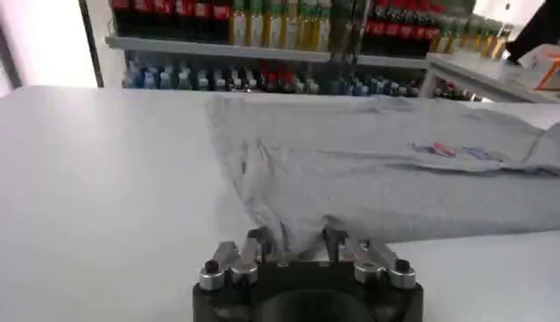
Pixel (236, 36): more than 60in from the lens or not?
nope
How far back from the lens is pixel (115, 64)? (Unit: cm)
Pixel (115, 64) sits about 118.6cm away.
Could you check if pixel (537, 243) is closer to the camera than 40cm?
yep
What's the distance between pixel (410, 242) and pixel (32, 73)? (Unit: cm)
The distance is about 204.5cm.
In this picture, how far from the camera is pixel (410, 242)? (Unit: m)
It's roughly 0.249m from the lens.
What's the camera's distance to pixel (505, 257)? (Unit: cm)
It's 24.6cm away.
